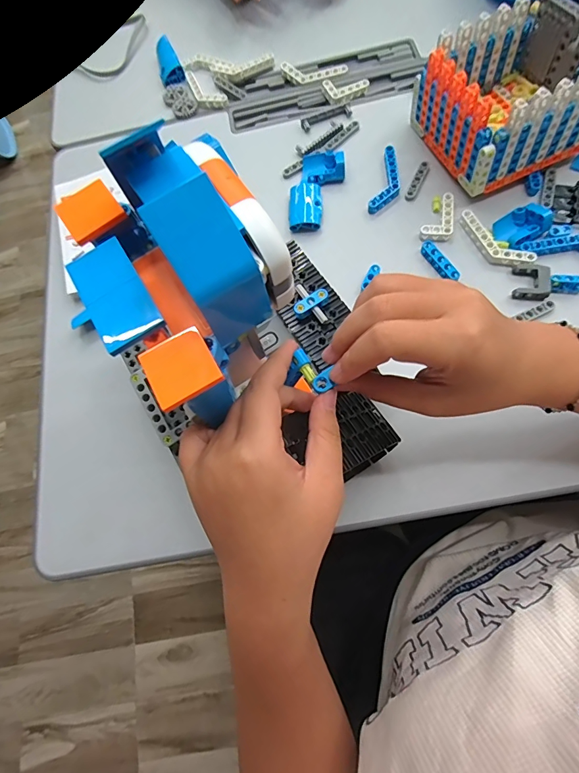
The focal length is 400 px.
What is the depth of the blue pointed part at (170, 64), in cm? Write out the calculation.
Opposite edges: (162, 35), (175, 84)
Physical size ≈ 6.6 cm
Apparent size = √((175 − 162)² + (84 − 35)²) = 51 px
Depth = focal length × physical size ÷ apparent size = 400 × 6.6 ÷ 51 = 51.8 cm
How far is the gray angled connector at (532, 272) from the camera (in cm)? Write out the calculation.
Opposite edges: (512, 291), (551, 291)
Physical size ≈ 3.6 cm
Apparent size = 551 − 512 = 39 px
Depth = focal length × physical size ÷ apparent size = 400 × 3.6 ÷ 39 = 36.9 cm
